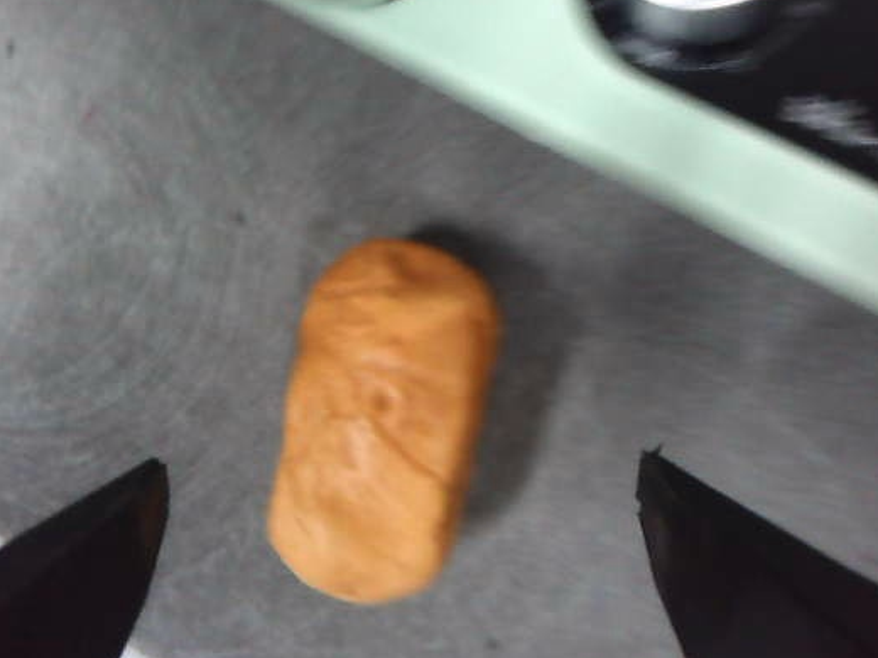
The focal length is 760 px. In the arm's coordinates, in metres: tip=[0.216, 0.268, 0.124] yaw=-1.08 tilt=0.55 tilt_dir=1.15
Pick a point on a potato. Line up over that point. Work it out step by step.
Potato: pixel (385, 419)
Where the gripper would land: (527, 423)
Offset right in the picture ≈ -0.024 m
Offset up in the picture ≈ 0.004 m
Picture right, in the arm's axes = (cos(yaw), sin(yaw)) = (cos(-1.08), sin(-1.08)) = (0.471, -0.882)
Picture up, in the arm's axes = (-sin(yaw), cos(yaw)) = (0.882, 0.471)
Move = offset right × picture right + offset up × picture up = -0.024 × (0.471, -0.882) + 0.004 × (0.882, 0.471) = (-0.008, 0.023) m
New position = tip + move = (0.216, 0.268) + (-0.008, 0.023) = (0.208, 0.291) m
Length of the move = √((-0.008)² + 0.023²) = 0.024 m
Lined up already (within 0.02 m)? 0.024 ≥ 0.02, so no
